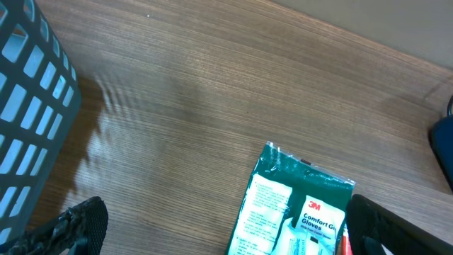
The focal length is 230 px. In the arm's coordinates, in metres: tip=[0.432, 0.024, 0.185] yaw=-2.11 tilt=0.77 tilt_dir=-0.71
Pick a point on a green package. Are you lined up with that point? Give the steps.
Green package: pixel (290, 220)
Where the gripper would land if lowered vertically: (199, 202)
Error right in the image ~ 0.111 m
Error up in the image ~ -0.021 m
Image right, in the arm's axes = (cos(yaw), sin(yaw)) = (cos(-2.11), sin(-2.11)) = (-0.513, -0.858)
Image up, in the arm's axes = (-sin(yaw), cos(yaw)) = (0.858, -0.513)
Move = error right * image right + error up * image up = 0.111 * (-0.513, -0.858) + (-0.021) * (0.858, -0.513) = (-0.075, -0.084) m
Target = tip + move = (0.432, 0.024) + (-0.075, -0.084) = (0.357, -0.060) m
Distance to move = sqrt((-0.075)**2 + (-0.084)**2) = 0.113 m
Lined up (within 0.02 m)? 0.113 >= 0.02, so no
